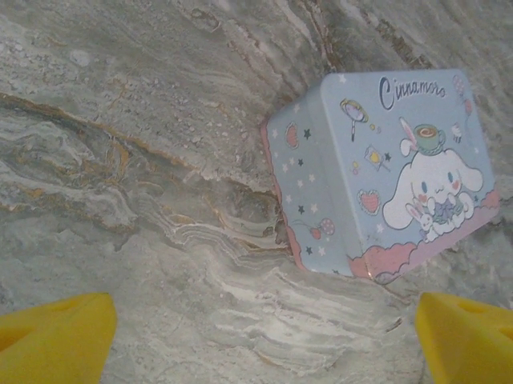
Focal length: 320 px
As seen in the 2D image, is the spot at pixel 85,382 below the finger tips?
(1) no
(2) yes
2
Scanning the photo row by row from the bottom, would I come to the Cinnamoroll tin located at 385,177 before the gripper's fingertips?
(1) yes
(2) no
2
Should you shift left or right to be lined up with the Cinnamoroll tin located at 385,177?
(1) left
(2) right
2
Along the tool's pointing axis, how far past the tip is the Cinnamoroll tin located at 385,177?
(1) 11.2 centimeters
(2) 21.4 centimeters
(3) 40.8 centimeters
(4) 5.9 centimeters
1
